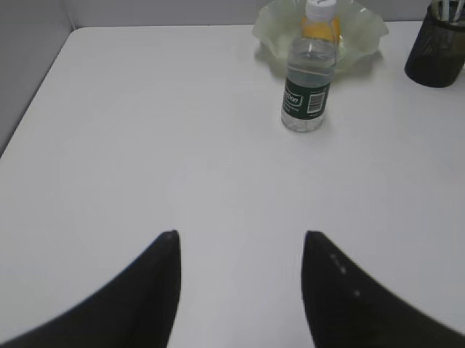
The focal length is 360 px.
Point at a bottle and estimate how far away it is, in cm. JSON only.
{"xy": [312, 58], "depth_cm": 41.3}
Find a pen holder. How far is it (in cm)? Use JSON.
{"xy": [437, 58], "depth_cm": 53.0}
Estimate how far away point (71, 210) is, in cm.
40.9
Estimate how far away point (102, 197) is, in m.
0.42
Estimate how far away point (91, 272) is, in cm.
36.0
